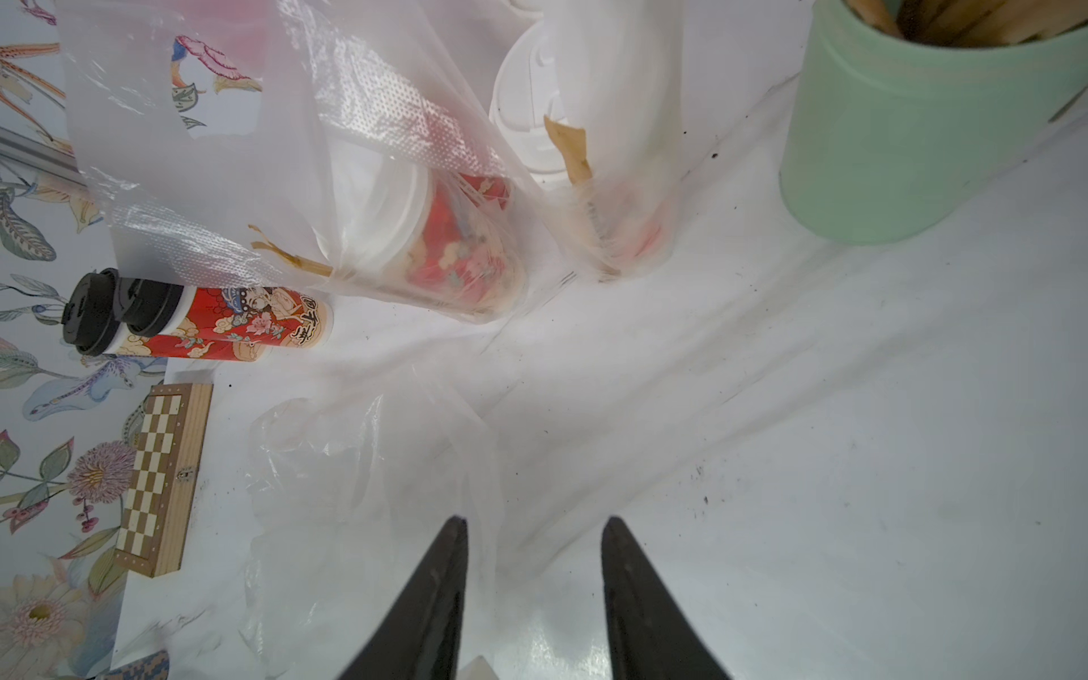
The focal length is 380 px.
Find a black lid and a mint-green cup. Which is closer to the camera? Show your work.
Black lid: pixel (88, 319), depth: about 38.3 cm
Mint-green cup: pixel (912, 117), depth: about 16.9 cm
Compare the depths: 16.9 < 38.3
Answer: mint-green cup
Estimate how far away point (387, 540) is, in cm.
38.5
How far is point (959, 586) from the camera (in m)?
0.21
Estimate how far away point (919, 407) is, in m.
0.23
